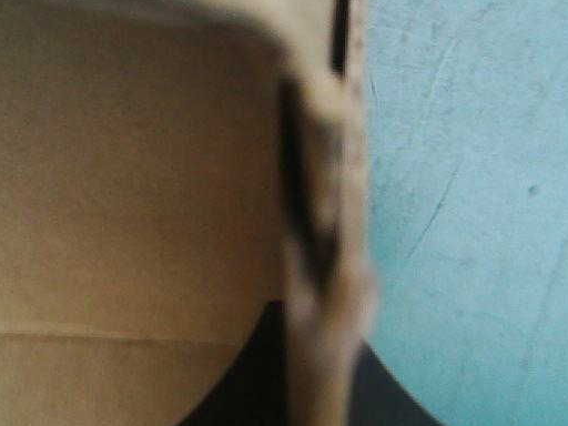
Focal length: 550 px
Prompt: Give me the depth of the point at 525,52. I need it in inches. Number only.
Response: 8.6

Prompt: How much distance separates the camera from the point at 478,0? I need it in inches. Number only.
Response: 8.6

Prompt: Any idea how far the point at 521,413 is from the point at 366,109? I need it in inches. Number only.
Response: 5.5

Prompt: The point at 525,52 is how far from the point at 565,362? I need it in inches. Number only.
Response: 5.0

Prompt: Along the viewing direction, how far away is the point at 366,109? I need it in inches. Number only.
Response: 8.7

